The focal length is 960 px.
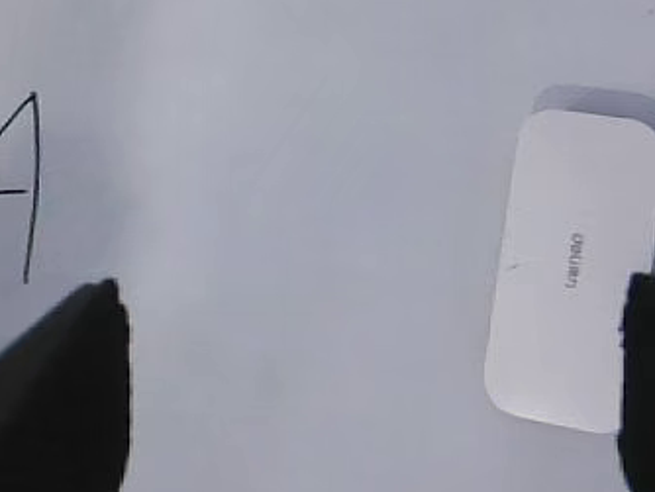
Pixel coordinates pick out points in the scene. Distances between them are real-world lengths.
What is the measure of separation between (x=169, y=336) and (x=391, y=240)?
116 millimetres

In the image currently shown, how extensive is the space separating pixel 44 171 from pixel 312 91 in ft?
0.48

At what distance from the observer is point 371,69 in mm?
470

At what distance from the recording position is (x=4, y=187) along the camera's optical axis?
507 mm

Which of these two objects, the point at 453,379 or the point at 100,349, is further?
the point at 453,379

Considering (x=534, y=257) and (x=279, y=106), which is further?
(x=279, y=106)

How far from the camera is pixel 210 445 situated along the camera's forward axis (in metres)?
0.46

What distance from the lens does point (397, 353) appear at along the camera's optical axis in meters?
0.45

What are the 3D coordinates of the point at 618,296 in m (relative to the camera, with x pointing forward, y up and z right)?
(0.397, -0.021, 0.120)

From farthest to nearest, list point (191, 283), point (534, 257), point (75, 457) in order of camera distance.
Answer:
point (191, 283) → point (534, 257) → point (75, 457)

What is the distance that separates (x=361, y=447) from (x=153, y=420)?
0.10 meters

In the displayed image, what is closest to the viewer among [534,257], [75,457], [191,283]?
[75,457]

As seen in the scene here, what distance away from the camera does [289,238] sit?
466mm

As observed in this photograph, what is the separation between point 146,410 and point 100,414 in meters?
0.36

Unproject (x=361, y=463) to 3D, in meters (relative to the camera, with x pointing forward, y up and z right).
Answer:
(0.441, -0.096, 0.016)

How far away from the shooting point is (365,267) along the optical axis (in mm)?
455

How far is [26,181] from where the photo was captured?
50.5cm

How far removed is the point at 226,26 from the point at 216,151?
0.07 meters

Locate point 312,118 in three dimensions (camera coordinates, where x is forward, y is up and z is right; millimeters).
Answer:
(473, 63, -7)

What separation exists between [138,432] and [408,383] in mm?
130

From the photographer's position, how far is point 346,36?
0.48 meters

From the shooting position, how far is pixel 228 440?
45.8cm

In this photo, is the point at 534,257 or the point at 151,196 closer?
the point at 534,257
